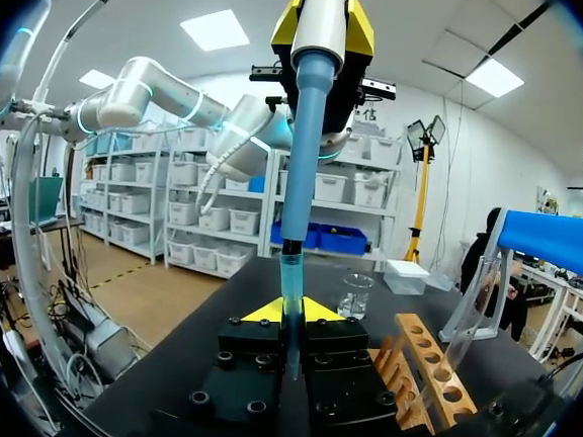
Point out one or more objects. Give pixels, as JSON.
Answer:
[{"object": "slim clear glass test tube", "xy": [292, 282]}, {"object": "small clear glass beaker", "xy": [353, 293]}]

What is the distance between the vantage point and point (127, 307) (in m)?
1.23

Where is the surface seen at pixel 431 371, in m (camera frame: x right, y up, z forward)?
(0.135, -0.148, 0.132)

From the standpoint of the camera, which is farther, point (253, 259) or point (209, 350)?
point (253, 259)

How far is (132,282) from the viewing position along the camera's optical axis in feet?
5.28

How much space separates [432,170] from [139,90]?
2726mm

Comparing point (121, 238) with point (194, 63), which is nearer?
point (194, 63)

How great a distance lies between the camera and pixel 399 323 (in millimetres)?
237

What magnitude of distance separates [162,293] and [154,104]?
9.437 ft

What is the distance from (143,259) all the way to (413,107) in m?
3.90

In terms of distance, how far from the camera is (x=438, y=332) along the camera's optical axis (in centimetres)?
31.4

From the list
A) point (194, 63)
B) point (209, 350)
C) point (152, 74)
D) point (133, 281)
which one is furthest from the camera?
point (194, 63)

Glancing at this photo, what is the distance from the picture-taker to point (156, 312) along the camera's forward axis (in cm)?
131.7

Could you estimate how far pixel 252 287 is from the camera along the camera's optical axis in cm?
49.3

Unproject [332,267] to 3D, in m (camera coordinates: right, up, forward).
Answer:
(0.141, -0.168, 0.714)

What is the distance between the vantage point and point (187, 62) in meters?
2.06

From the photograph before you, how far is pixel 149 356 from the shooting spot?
0.20 meters

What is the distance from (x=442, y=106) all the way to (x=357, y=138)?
1621 mm
